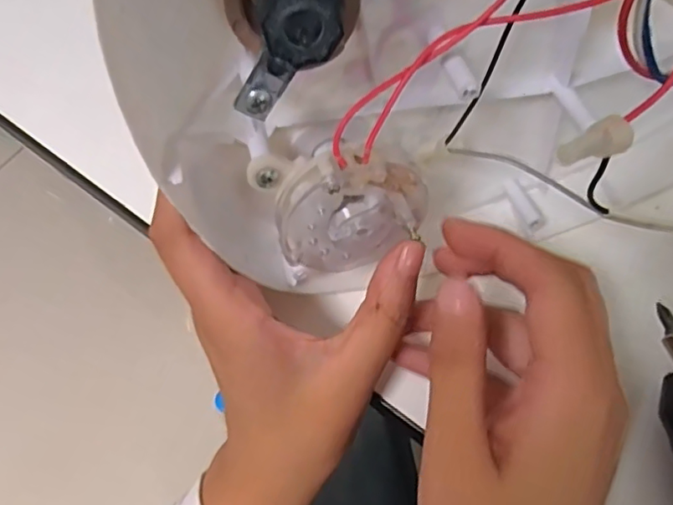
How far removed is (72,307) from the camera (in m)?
1.367

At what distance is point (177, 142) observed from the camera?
0.181 m

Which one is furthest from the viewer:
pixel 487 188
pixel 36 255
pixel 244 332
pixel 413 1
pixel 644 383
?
pixel 36 255

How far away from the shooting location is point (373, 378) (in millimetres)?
209

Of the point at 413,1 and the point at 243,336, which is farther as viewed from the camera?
the point at 243,336

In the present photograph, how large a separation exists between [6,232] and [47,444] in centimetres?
53.8

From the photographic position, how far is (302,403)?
0.208m

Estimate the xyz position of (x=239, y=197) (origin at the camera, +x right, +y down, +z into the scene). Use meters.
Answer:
(-0.035, -0.020, 0.215)

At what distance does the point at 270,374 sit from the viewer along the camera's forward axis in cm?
20.3

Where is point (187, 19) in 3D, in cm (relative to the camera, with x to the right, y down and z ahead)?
(-4.0, -6.2, 15.7)

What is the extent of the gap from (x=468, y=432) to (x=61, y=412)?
1469mm

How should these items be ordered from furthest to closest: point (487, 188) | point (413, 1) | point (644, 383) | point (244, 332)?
point (487, 188) → point (644, 383) → point (244, 332) → point (413, 1)

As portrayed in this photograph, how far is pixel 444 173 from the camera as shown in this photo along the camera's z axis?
244 mm

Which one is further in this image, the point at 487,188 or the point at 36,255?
the point at 36,255

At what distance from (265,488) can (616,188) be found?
193 mm

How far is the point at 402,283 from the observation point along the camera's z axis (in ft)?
0.661

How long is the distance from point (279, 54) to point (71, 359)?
142.1 cm

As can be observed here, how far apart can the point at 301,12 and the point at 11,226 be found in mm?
1253

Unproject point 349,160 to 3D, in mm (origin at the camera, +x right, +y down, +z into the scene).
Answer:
(4, -28, 180)

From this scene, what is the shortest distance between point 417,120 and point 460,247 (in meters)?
0.052

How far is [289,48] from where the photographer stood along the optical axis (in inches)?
5.90

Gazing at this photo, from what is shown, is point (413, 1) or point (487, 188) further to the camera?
point (487, 188)

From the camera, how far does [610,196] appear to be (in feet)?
0.847
